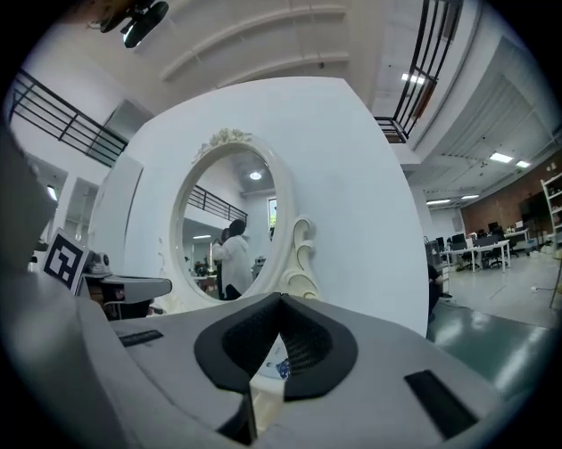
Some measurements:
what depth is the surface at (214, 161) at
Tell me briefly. In this image, the depth of the surface at (214, 161) is roughly 520mm.
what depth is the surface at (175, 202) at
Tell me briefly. In this image, the depth of the surface at (175, 202) is roughly 478mm.
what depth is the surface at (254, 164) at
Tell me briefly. In this image, the depth of the surface at (254, 164) is roughly 449mm.
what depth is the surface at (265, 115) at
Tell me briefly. In this image, the depth of the surface at (265, 115) is roughly 515mm.
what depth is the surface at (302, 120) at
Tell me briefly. In this image, the depth of the surface at (302, 120) is roughly 465mm.
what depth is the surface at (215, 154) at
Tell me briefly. In this image, the depth of the surface at (215, 154) is roughly 499mm.
